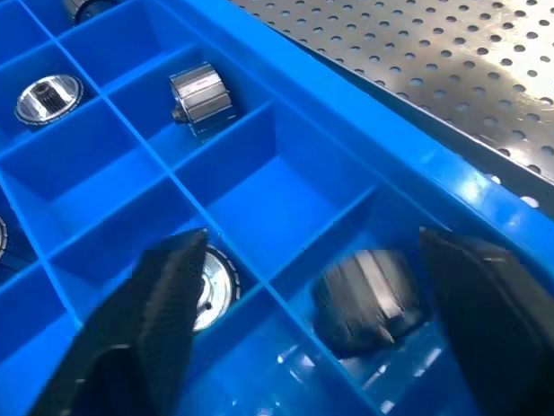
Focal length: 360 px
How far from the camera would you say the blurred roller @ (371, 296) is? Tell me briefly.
Estimated at 10.7 cm.
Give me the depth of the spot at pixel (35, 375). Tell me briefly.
About 13.5 cm from the camera.
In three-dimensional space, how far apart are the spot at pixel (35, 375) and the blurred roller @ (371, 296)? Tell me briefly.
Best guess: 13.1 cm.
